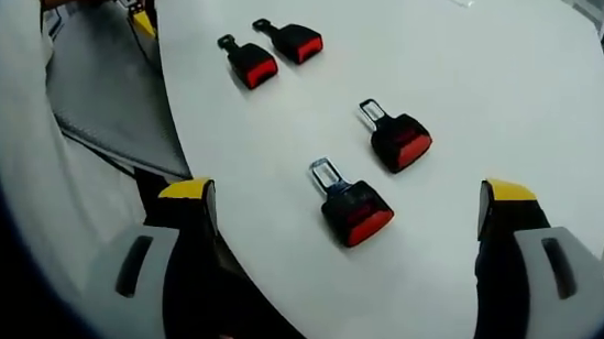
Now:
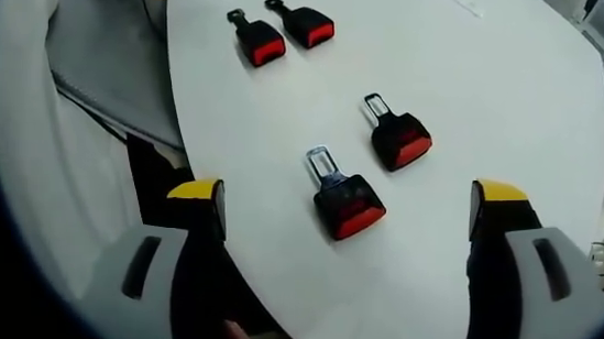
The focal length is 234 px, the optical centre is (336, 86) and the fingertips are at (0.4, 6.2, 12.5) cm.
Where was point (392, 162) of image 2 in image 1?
[394, 164]
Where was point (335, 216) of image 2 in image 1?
[344, 224]
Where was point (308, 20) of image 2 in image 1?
[296, 36]
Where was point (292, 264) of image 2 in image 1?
[307, 275]
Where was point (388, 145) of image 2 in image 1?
[388, 148]
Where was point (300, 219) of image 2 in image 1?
[310, 230]
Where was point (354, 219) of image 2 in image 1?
[363, 224]
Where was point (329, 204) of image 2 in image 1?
[336, 212]
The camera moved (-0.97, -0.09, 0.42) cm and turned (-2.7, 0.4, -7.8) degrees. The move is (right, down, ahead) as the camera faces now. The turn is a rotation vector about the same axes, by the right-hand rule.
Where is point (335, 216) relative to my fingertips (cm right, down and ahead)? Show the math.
In image 1: (344, 224)
Lens distortion: too large to triangulate
Estimated depth ≈ 16.6 cm
Right of the camera ≈ -0.1 cm
Down from the camera ≈ 10.4 cm
Offset = (right, down, depth) − fingertips = (-0.1, 10.4, 16.6) − (0.4, 6.2, 12.5) = (-0.5, 4.2, 4.1) cm
Between the fingers? no
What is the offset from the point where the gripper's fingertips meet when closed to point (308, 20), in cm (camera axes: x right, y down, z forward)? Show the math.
In image 1: (296, 36)
Lens distortion: small
With the camera's turn undone = (296, 36) rotated by (2.7, -0.4, 7.8) degrees = (302, 19)
Shift in x = 302 − 308 = -6 px, too small to triangulate
Estimated depth ≈ 32.4 cm
Right of the camera ≈ -3.9 cm
Down from the camera ≈ -9.5 cm
Offset = (right, down, depth) − fingertips = (-3.9, -9.5, 32.4) − (0.4, 6.2, 12.5) = (-4.3, -15.7, 19.9) cm
Between the fingers? no
